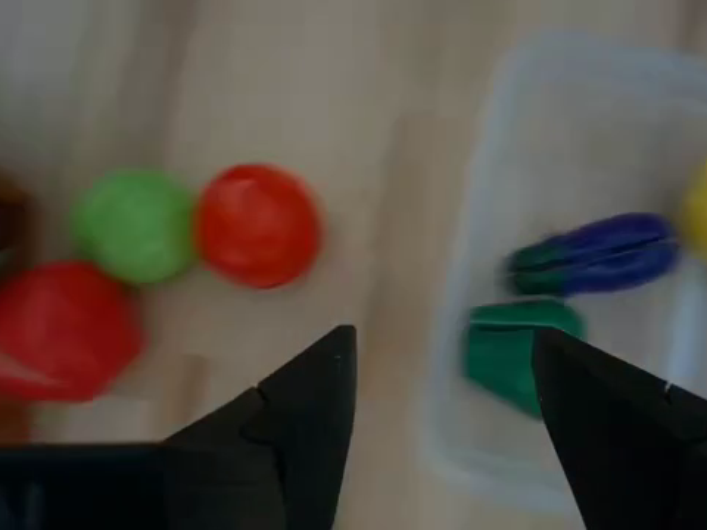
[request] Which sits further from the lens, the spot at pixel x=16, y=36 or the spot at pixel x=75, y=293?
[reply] spot at pixel x=16, y=36
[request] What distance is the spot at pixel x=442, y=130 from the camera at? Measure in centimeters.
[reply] 23.6
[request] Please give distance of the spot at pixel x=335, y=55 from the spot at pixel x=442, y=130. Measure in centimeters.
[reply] 6.6
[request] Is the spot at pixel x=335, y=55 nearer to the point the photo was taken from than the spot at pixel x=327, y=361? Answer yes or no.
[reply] no
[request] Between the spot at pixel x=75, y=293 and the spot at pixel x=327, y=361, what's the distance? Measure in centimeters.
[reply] 15.7
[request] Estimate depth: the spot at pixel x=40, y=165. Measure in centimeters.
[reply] 24.7
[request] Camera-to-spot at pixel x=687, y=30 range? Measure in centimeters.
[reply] 23.2
